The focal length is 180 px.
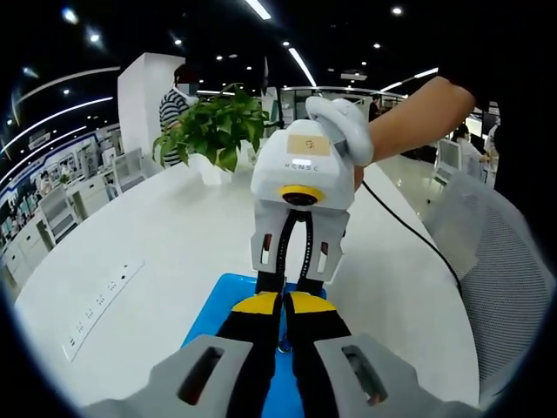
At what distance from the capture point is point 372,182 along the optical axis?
1.892 ft

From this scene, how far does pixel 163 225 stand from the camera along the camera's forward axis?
0.40 metres

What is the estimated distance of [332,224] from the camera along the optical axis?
6.08 inches

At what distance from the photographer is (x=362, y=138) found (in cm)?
10.2

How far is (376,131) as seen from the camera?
18.5 centimetres

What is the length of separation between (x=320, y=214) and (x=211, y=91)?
5.31 m

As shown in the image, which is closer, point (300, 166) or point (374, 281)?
point (300, 166)

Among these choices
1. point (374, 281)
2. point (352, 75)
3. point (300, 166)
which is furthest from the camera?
point (352, 75)

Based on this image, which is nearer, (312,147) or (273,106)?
(312,147)

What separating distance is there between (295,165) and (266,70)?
1.93m

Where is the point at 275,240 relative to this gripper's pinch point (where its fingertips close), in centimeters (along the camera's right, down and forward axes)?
(-1.0, -3.1, 4.6)

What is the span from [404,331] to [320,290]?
0.473ft

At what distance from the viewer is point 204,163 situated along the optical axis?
22.79 inches

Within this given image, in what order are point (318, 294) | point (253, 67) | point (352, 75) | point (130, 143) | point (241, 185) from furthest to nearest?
point (352, 75) > point (253, 67) > point (130, 143) > point (241, 185) > point (318, 294)

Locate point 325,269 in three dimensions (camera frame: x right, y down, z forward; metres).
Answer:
(0.037, 0.051, 0.149)

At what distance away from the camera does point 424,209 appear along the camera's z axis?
194.8cm

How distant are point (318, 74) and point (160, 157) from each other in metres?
5.42

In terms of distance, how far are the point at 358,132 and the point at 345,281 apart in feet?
0.70

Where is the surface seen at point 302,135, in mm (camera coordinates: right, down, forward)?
(12, -46, 106)

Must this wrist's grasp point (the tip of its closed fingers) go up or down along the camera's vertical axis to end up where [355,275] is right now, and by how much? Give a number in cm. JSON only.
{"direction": "down", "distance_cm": 4.1}

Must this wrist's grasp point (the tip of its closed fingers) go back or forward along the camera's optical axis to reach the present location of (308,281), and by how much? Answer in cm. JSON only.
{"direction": "forward", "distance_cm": 3.2}

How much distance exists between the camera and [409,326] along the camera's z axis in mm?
157

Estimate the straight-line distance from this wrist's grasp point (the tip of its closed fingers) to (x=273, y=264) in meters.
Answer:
0.04

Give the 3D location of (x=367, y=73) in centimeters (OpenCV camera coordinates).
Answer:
(239.1, -383.4, 369.4)

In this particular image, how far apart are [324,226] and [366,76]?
5.83 metres

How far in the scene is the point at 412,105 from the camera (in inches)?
5.99
